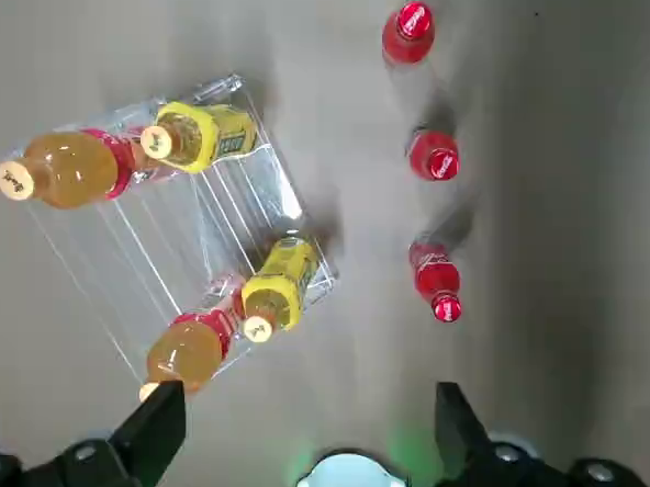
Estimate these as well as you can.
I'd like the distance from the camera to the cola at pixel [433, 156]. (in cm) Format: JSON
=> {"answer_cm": 38.9}
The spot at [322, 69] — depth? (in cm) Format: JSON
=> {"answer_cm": 54.4}
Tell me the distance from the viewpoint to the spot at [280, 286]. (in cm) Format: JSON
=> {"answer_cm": 45.2}
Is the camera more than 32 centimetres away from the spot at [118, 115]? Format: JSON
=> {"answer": true}
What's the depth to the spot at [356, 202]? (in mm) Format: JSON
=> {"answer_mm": 591}
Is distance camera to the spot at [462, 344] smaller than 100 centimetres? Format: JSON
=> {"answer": true}
